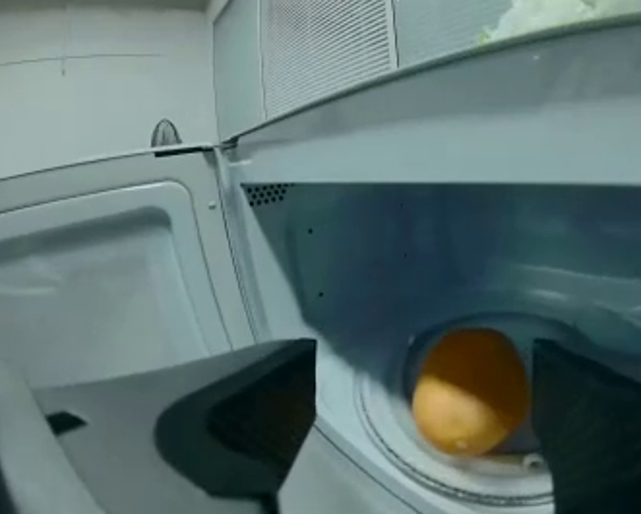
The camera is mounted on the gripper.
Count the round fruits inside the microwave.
Just one.
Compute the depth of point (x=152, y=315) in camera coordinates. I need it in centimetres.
22.7
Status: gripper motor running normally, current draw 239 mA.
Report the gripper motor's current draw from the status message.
239 mA
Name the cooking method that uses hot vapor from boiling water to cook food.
Steaming
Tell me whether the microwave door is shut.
No, the microwave door is open.
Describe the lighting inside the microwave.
The inside is dim, with a shadow falling across much of it.
